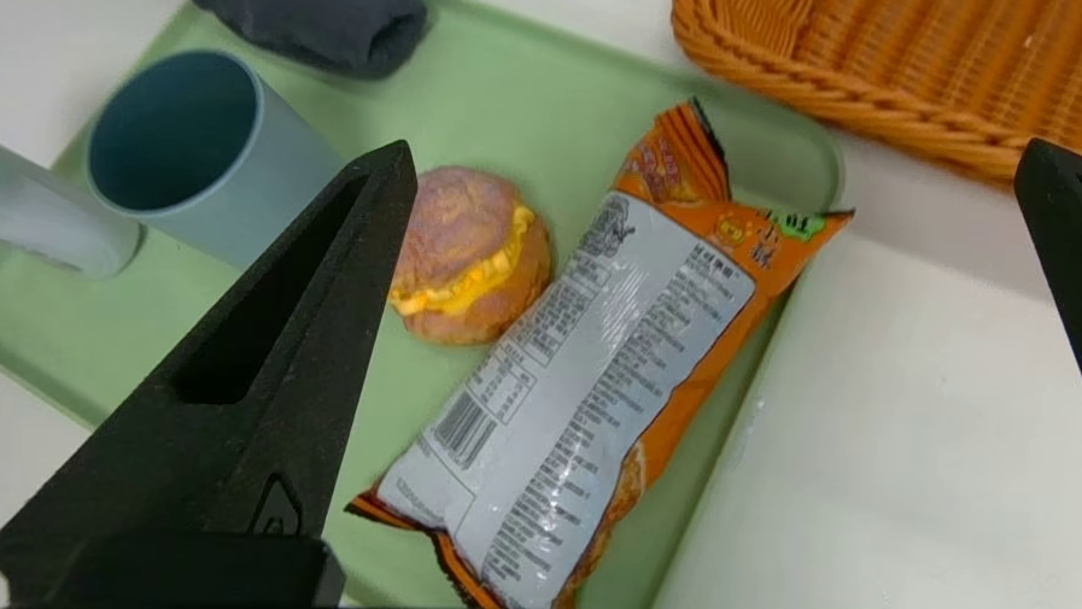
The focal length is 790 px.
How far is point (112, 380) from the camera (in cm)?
36.9
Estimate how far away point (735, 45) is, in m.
0.295
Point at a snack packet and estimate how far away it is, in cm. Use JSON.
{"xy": [539, 455], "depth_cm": 27.9}
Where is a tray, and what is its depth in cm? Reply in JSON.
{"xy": [519, 101], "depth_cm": 39.9}
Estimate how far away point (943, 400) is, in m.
0.315
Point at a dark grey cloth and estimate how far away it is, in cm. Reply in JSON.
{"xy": [315, 9], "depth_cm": 38.3}
